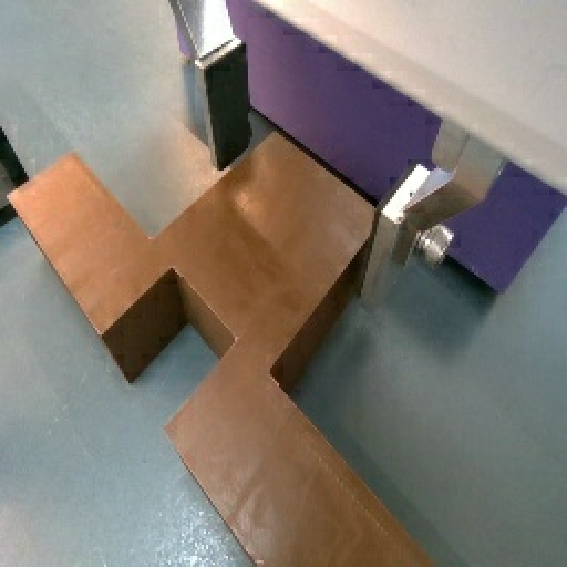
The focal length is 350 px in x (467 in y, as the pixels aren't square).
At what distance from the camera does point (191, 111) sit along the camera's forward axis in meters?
0.218

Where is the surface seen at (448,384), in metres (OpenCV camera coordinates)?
(0.070, 0.031, 0.140)

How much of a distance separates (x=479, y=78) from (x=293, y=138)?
152mm

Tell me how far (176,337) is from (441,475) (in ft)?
0.363

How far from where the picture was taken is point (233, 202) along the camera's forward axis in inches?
5.53

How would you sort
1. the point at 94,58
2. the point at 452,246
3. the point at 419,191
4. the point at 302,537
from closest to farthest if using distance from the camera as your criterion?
the point at 302,537 → the point at 419,191 → the point at 452,246 → the point at 94,58

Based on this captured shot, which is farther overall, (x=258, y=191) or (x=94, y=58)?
(x=94, y=58)

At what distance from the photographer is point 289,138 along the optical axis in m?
0.206

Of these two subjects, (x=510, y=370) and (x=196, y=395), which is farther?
(x=510, y=370)

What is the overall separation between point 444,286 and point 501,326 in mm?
27

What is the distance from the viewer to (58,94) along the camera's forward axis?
22.5 cm

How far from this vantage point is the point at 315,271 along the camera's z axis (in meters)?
0.126

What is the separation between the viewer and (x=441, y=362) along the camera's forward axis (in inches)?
5.67

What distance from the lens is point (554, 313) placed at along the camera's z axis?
0.510 ft

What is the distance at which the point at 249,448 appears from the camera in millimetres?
97

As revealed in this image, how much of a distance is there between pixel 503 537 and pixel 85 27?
0.343 meters

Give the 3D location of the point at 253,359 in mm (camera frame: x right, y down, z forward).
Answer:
(-7, 18, 110)

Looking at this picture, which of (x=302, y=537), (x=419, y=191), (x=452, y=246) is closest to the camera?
(x=302, y=537)

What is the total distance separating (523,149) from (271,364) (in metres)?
0.076

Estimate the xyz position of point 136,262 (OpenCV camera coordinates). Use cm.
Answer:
(-5.2, -0.6, 12.6)

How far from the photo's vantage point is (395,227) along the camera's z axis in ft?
0.361

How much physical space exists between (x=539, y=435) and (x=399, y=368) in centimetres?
5.4

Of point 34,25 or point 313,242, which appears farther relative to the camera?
point 34,25
